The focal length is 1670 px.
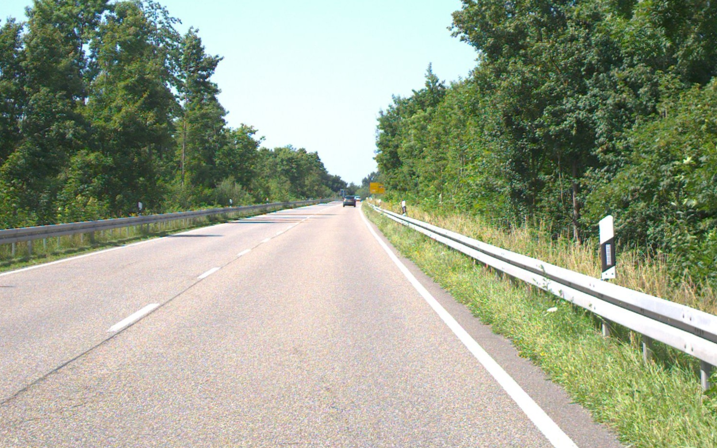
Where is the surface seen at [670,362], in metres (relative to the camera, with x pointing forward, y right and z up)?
(12.78, 2.39, -1.05)

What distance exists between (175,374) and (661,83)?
28876 millimetres

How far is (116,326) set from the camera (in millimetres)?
19469

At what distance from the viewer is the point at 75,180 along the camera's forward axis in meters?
71.9

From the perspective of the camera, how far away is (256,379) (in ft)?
45.5

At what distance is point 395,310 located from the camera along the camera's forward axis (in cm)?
2228

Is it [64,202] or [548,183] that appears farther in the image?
[64,202]

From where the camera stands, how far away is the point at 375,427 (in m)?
11.1

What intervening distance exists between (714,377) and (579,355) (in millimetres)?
2952

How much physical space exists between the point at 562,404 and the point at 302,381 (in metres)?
2.53

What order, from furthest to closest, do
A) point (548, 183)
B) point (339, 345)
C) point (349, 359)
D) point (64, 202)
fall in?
point (64, 202)
point (548, 183)
point (339, 345)
point (349, 359)

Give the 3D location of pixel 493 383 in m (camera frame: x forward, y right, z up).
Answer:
(13.76, 1.12, -1.31)

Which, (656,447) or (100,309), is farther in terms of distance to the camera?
(100,309)

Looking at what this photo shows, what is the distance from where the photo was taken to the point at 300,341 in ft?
57.1

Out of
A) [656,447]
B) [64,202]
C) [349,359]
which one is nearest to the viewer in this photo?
[656,447]

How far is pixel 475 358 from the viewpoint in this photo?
1585cm

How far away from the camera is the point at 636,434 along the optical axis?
10.1 metres

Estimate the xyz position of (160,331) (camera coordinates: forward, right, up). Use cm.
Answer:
(1863, -222, -119)

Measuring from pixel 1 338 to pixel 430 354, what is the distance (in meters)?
4.81

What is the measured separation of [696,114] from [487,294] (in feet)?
45.3

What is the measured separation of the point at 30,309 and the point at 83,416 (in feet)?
36.1

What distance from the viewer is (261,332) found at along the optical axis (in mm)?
18547

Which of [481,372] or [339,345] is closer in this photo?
[481,372]
